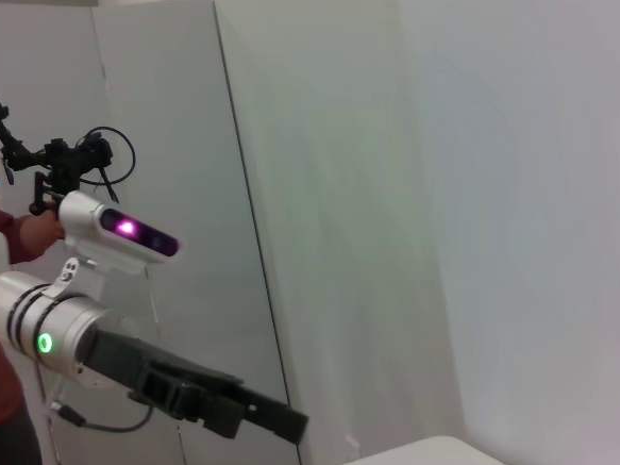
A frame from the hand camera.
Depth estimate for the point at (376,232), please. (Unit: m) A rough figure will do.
1.28 m
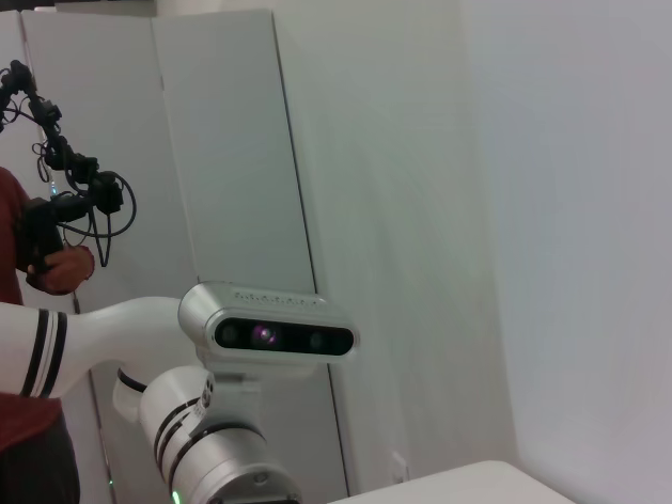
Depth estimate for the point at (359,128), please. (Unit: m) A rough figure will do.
1.48 m
